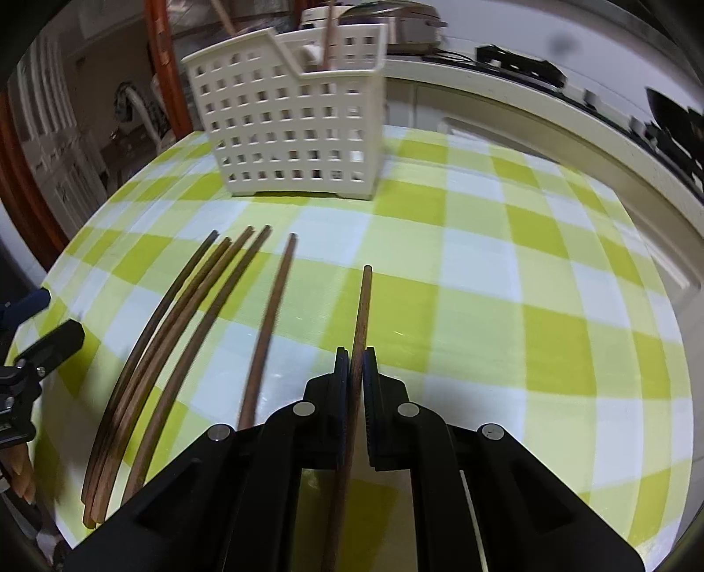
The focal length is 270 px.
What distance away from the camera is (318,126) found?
0.549ft

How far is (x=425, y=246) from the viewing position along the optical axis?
18.1 cm

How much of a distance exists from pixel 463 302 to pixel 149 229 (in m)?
0.30

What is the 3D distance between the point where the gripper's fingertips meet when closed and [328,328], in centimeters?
2.8

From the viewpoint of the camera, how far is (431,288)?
6.26 inches

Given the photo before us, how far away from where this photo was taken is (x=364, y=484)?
3.79 inches

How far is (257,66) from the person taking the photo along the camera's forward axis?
0.13 m

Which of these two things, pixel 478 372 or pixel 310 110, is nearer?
pixel 478 372

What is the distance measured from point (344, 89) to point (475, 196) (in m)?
0.15

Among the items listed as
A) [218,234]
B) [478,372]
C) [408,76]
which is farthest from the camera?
[408,76]

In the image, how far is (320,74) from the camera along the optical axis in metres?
0.13

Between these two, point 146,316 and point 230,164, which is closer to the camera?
point 146,316

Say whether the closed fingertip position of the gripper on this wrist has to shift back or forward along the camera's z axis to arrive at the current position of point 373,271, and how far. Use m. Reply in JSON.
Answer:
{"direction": "forward", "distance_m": 0.040}

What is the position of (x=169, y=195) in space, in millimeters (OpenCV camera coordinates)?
(-228, -119, 264)

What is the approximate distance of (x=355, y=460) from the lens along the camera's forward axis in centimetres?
10.4

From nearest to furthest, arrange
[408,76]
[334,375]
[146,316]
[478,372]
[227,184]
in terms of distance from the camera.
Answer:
[334,375] → [478,372] → [146,316] → [227,184] → [408,76]

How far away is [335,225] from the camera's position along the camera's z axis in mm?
198

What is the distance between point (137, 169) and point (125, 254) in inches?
151.10

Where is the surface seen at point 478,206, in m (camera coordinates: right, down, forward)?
(0.107, -0.073, 0.210)

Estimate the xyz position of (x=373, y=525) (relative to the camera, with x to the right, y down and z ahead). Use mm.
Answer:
(8, 100, 84)

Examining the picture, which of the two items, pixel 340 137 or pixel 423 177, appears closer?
pixel 340 137

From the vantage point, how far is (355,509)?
8.9 cm

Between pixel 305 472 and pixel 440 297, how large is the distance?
11.9 cm

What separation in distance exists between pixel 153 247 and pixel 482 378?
28.0 cm

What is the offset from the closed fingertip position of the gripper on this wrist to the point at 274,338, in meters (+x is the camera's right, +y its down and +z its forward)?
(-0.045, -0.011, 0.013)

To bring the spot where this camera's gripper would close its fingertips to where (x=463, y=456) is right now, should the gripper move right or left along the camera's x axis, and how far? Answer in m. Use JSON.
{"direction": "right", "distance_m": 0.031}

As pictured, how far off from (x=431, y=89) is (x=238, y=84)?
0.40 metres
